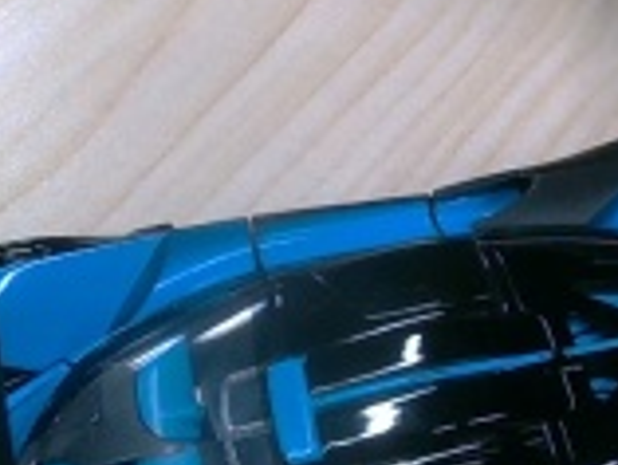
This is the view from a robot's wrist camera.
[request] From the surface at (360, 21), how far is the surface at (427, 92) (centimeters)?
[reply] 2 cm
[request] If I'm looking through this camera, how far away is the car seen at (379, 463) (centimeters)?
[reply] 9 cm
[request] quick check: the surface at (301, 25) or the surface at (155, 313) closer to cam?
[reply] the surface at (155, 313)
[request] Say the depth of the surface at (360, 21). I need it in centimeters.
[reply] 17 cm
